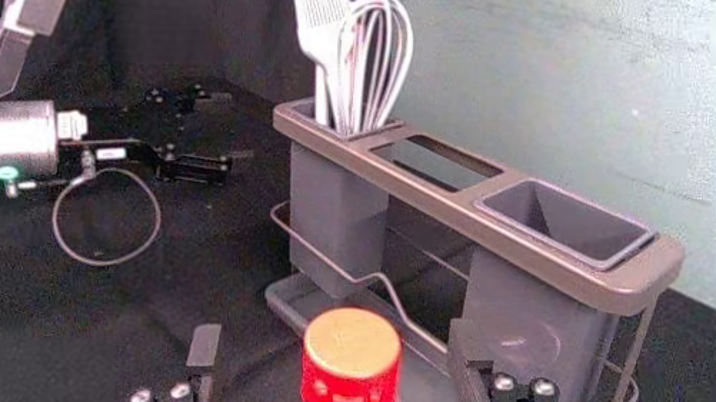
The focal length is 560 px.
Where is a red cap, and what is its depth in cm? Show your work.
Position in the image: (350, 359)
Edge pixels: (304, 367), (398, 371)
Span in the image = √((398 - 304)² + (371 - 367)²) = 94 px
True span ≈ 2.7 cm
Depth = focal length × true span / span in the image = 560 × 2.7 / 94 = 16.1 cm
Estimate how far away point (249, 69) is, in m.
0.993
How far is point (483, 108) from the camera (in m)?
0.914
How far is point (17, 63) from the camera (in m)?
0.364
